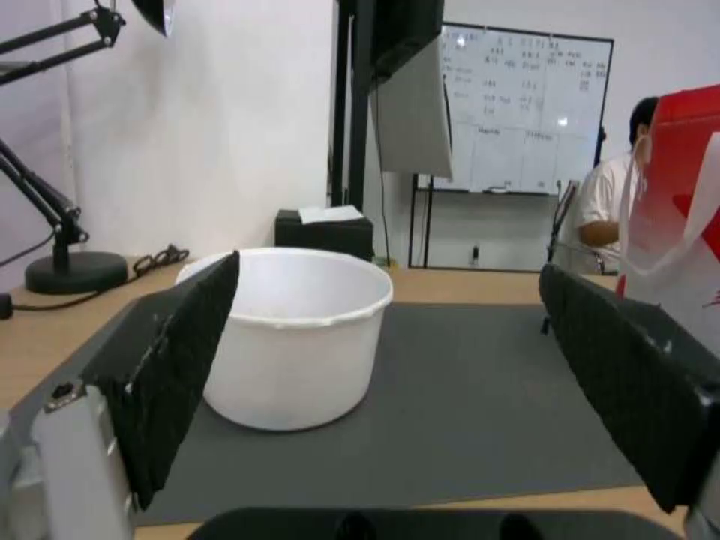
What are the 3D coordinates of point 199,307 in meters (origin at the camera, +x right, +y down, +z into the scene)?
(-0.044, 0.008, 0.097)

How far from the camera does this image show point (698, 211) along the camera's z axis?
399 mm

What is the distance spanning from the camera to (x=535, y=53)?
110.75 inches

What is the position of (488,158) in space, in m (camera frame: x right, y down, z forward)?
(1.031, -0.670, 2.946)

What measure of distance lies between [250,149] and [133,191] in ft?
0.865

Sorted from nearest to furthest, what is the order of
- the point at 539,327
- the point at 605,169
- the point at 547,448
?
the point at 547,448, the point at 539,327, the point at 605,169

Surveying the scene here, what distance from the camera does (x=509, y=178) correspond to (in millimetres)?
2990

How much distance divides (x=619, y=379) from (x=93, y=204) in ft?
3.132

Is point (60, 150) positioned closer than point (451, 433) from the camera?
No

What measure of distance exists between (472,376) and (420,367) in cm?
6.4

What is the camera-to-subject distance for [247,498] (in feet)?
0.898

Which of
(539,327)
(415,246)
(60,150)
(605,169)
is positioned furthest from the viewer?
(415,246)

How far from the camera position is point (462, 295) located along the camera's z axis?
734 mm

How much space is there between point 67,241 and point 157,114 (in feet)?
0.884

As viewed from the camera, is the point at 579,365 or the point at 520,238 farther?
the point at 520,238

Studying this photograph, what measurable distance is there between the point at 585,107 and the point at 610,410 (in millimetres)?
3532

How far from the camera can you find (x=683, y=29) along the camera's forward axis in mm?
2974

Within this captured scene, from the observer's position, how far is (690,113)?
413 mm

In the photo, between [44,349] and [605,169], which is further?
[605,169]

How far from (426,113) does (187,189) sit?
4.332 ft

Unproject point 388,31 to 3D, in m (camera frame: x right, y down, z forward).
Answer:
(0.066, -0.443, 0.903)

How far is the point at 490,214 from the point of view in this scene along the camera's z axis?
322.4cm

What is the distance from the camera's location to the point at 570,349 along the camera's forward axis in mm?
105
